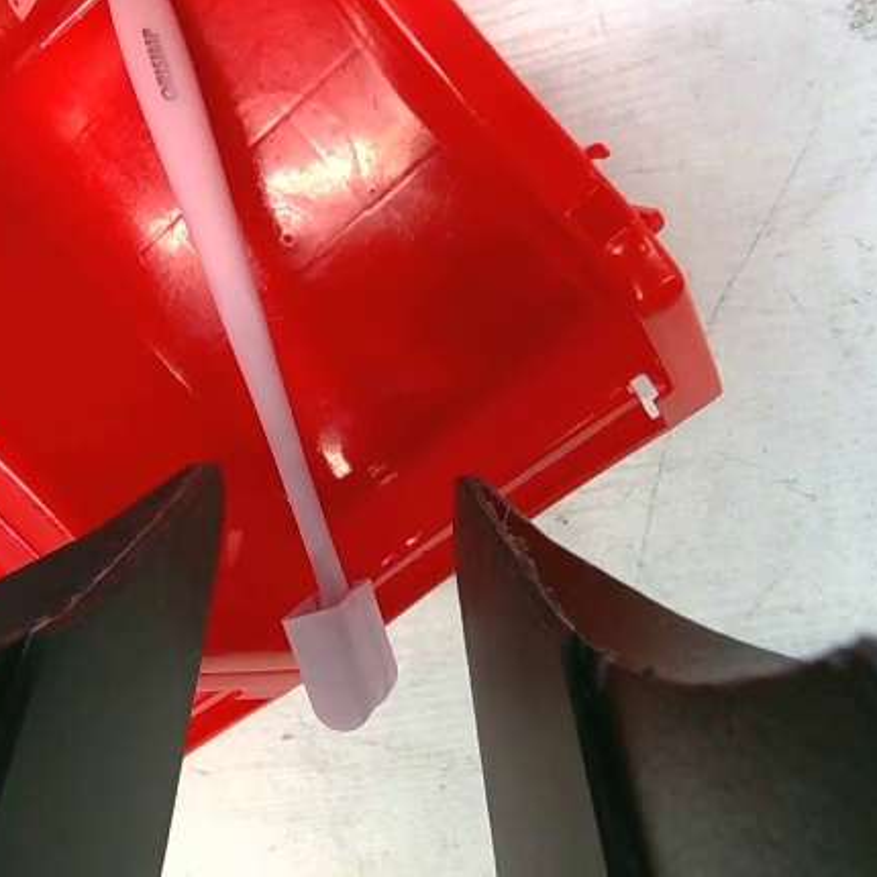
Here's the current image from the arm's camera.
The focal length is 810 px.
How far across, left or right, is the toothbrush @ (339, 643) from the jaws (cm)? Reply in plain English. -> Roughly 0.1 centimetres to the right.
